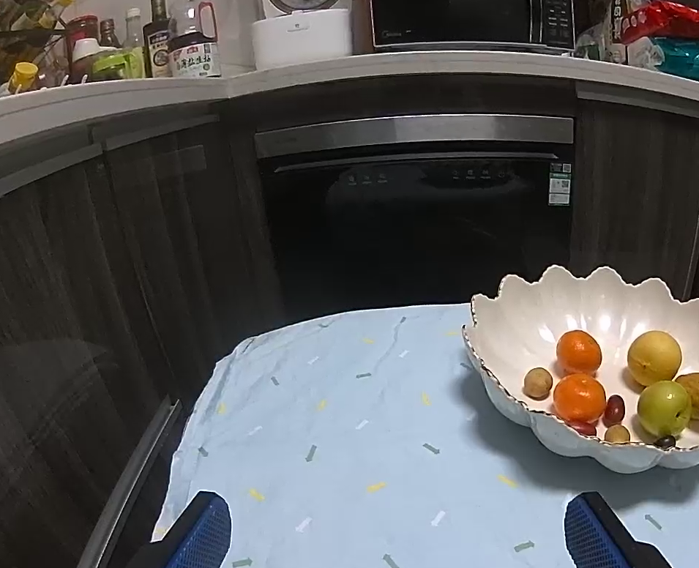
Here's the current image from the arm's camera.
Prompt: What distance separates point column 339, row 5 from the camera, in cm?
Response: 110.9 cm.

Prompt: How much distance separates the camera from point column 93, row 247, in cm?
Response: 41.5 cm, roughly.

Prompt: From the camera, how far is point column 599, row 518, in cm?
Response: About 8.0 cm from the camera.

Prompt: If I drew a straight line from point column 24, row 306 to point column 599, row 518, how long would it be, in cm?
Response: The distance is about 40.7 cm.

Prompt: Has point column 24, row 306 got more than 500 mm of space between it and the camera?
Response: no

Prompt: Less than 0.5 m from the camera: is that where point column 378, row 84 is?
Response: no

